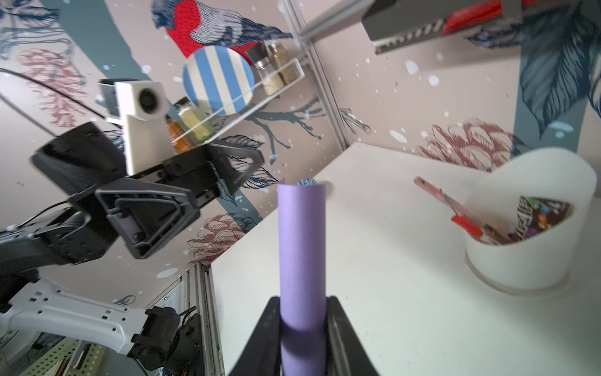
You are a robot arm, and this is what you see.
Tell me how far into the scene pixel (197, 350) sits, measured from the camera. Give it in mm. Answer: approximately 497 millimetres
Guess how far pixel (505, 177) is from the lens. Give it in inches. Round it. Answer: approximately 12 inches
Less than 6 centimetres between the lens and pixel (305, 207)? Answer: no
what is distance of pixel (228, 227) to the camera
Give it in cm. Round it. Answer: approximately 80 centimetres
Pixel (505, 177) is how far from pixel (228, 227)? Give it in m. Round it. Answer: approximately 0.78 metres
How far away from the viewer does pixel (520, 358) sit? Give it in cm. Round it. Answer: approximately 27 centimetres
